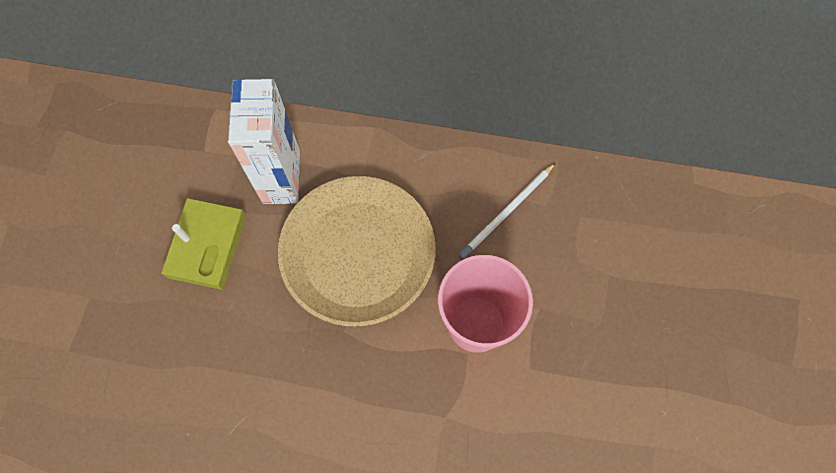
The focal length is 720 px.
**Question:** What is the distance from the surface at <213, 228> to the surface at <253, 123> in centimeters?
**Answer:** 14.3 centimetres

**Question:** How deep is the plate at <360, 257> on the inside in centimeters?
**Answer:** 1.5 centimetres

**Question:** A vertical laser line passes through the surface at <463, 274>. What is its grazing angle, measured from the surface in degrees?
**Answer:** 7 degrees

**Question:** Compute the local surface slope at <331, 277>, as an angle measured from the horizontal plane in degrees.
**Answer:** 0 degrees

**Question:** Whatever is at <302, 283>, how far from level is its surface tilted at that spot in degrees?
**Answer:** 39 degrees

